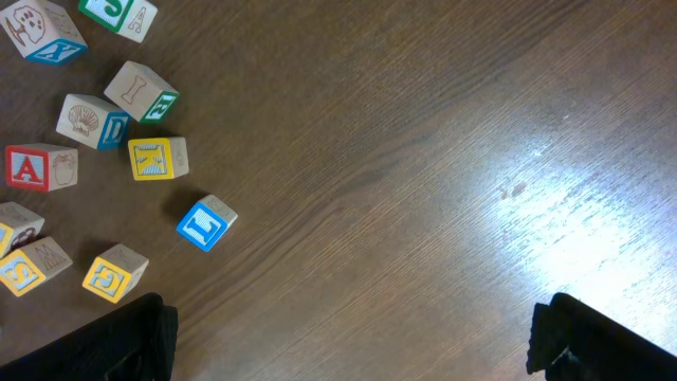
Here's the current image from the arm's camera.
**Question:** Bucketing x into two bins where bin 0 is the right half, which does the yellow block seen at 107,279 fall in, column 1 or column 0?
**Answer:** column 1

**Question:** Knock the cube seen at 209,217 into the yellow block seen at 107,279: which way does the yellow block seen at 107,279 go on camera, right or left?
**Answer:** left

